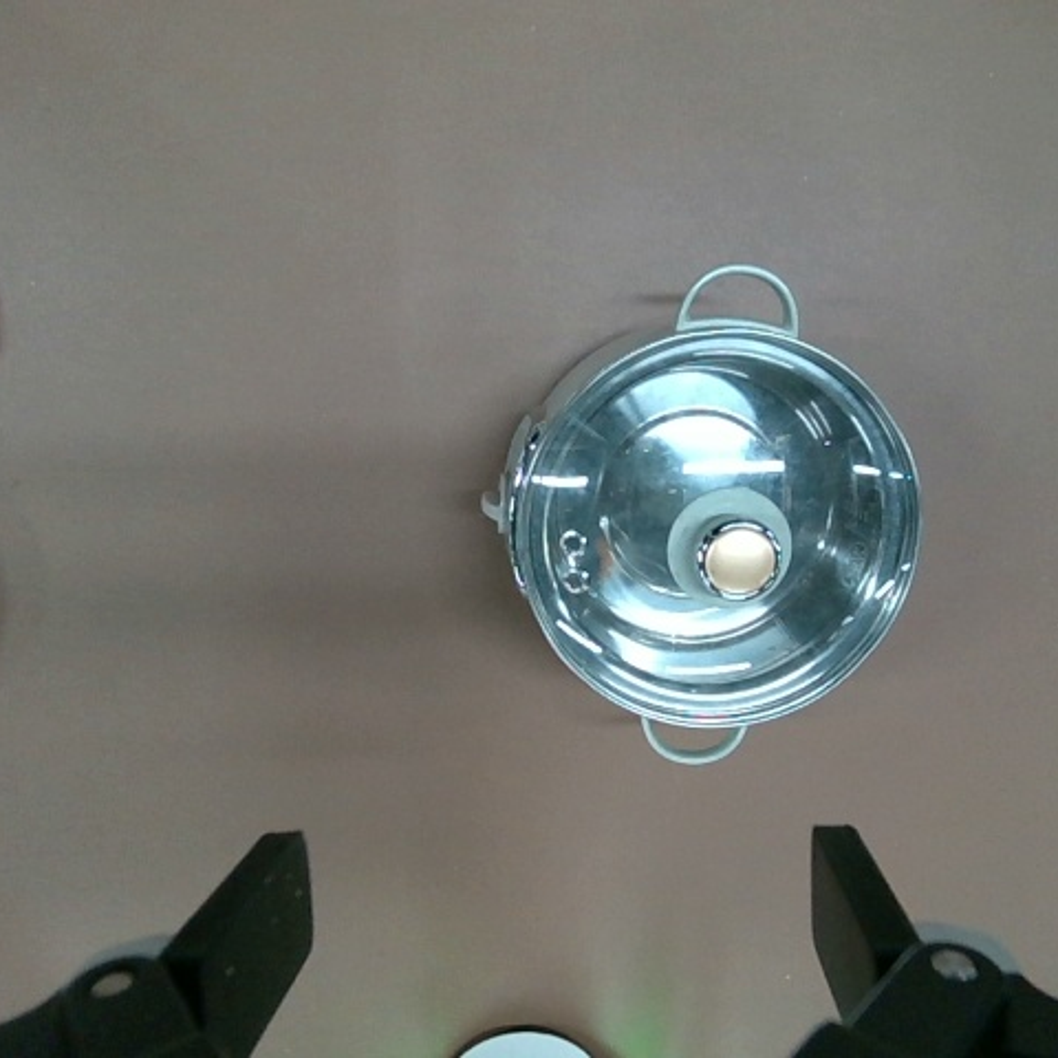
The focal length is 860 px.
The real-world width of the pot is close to 0.242 meters.
